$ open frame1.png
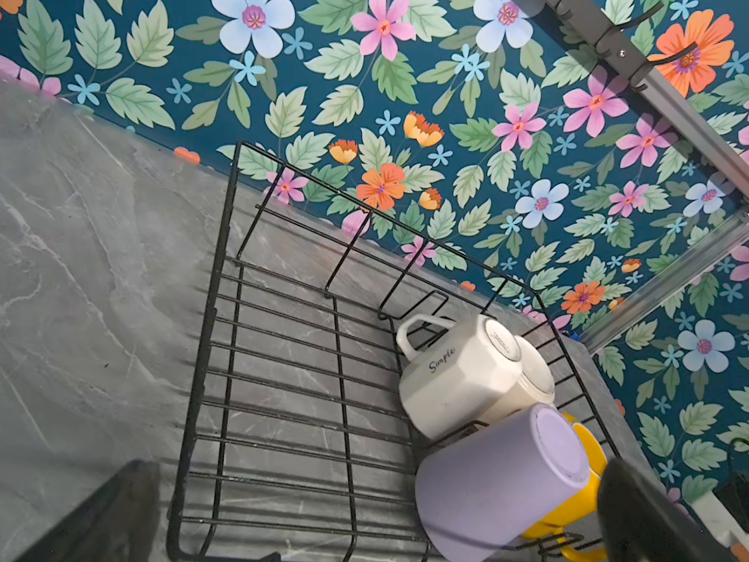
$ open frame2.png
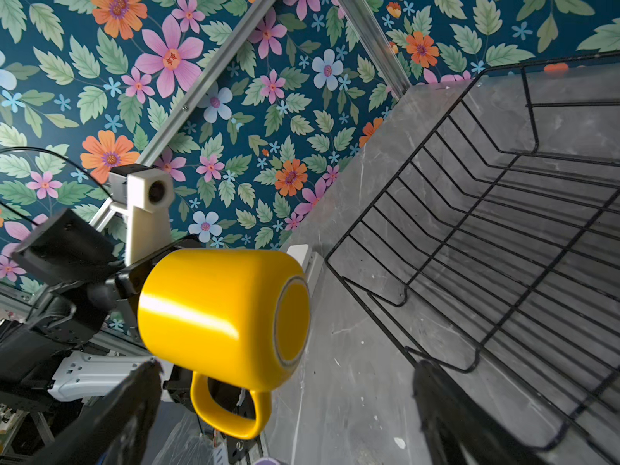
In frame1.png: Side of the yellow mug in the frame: right.
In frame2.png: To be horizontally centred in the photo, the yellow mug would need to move right.
